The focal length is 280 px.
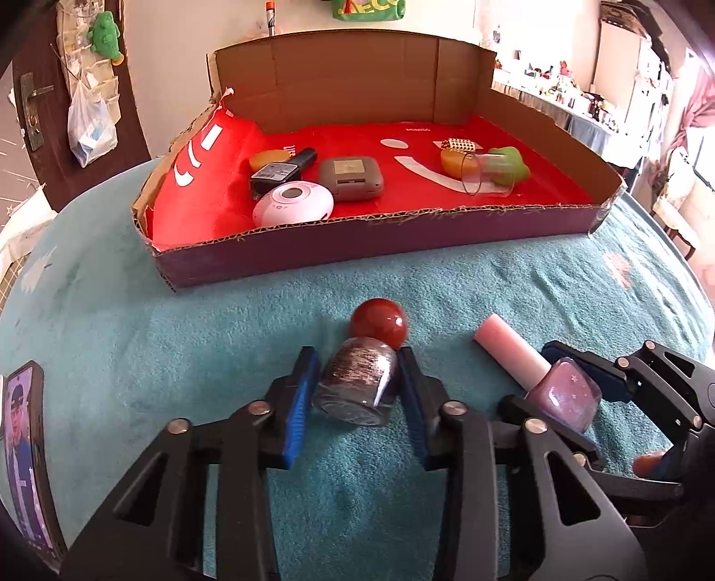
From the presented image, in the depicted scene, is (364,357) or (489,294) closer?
(364,357)

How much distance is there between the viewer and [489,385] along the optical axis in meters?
0.114

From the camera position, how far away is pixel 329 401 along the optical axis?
0.096 metres

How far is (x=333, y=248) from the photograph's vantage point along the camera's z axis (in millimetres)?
146

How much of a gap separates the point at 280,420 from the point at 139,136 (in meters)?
1.515

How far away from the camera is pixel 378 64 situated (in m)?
0.265

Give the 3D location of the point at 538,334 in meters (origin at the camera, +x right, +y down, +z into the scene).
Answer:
(0.105, 0.028, 0.132)

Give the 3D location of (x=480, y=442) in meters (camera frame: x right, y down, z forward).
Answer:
(0.034, 0.042, 0.060)

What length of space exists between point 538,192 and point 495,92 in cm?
17.0

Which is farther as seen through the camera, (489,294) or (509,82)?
(509,82)

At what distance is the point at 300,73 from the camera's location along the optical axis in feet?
0.852

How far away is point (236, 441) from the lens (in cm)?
6.1

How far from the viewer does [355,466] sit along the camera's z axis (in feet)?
0.306

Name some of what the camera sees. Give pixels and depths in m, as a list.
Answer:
- cardboard tray (469, 232): 0.158 m

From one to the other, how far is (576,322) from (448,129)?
315 millimetres

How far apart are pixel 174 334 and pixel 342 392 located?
104mm

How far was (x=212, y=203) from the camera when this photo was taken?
17.6cm

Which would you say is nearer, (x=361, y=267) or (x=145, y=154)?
(x=361, y=267)
